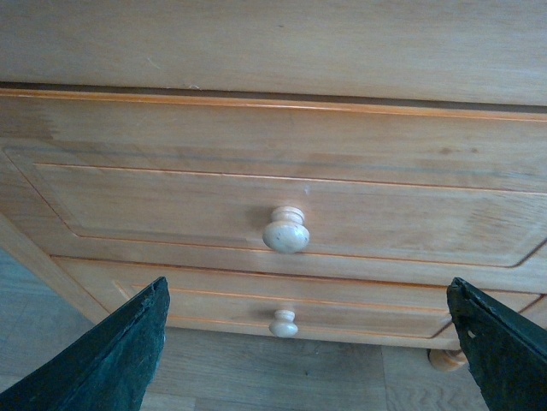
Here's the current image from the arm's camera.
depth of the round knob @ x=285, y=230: 17 centimetres.
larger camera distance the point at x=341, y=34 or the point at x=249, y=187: The point at x=249, y=187.
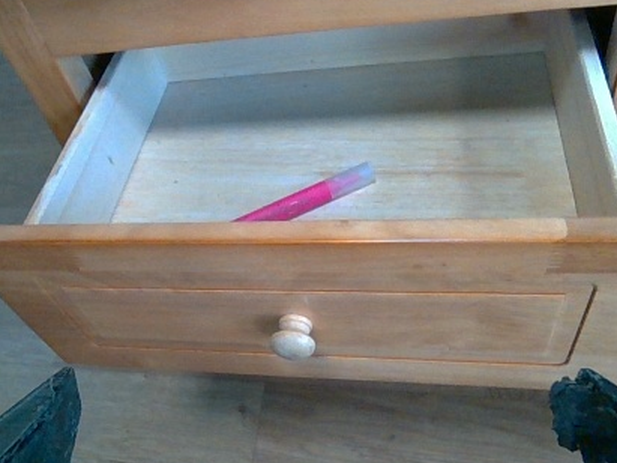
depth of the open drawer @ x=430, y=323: 32 centimetres.
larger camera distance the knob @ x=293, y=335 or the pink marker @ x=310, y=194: The pink marker.
